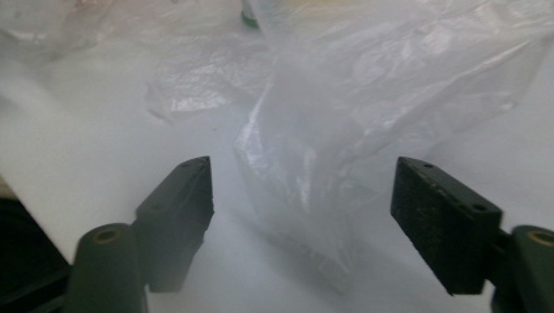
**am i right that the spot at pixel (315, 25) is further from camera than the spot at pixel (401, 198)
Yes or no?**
Yes

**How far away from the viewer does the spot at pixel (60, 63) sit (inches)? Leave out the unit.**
9.2

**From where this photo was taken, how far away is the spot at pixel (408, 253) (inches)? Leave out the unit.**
5.1

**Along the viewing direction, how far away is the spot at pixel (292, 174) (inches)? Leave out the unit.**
5.6

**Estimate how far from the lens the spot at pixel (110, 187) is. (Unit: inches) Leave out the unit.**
6.4

